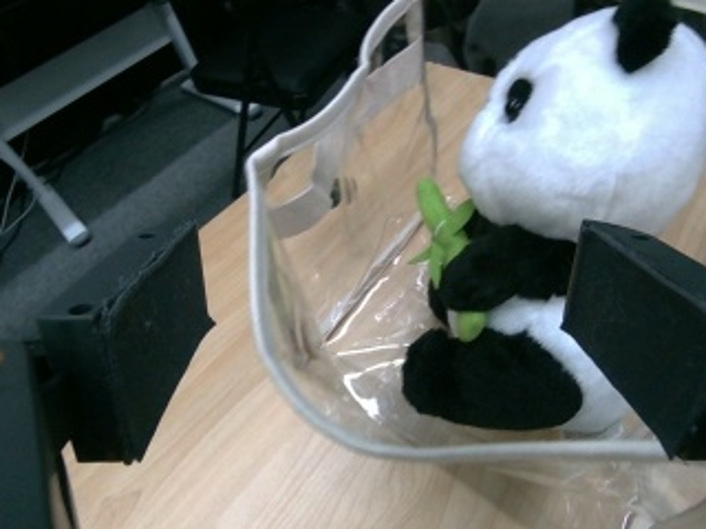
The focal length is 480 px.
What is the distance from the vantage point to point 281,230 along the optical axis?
0.773ft

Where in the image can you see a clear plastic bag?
(332, 331)

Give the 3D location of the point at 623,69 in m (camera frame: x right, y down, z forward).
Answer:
(0.106, -0.077, 0.185)

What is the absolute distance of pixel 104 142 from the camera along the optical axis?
1879mm

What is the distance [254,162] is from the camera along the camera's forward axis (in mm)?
193

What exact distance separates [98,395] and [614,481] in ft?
0.996

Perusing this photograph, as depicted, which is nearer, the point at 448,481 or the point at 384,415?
the point at 448,481

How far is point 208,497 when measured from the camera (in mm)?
322

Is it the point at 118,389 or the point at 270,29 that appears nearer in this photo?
the point at 118,389

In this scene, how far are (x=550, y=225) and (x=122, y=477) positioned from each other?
0.334 meters

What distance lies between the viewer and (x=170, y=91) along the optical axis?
2028 mm

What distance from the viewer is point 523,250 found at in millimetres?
222

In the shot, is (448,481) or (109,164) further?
(109,164)

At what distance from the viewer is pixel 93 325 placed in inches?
2.58

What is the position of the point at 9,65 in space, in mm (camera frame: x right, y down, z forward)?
(-1105, -643, 1527)

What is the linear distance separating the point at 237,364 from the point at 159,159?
153.4 cm

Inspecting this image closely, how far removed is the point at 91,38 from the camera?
5.307ft

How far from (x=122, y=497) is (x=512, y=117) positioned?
13.84 inches
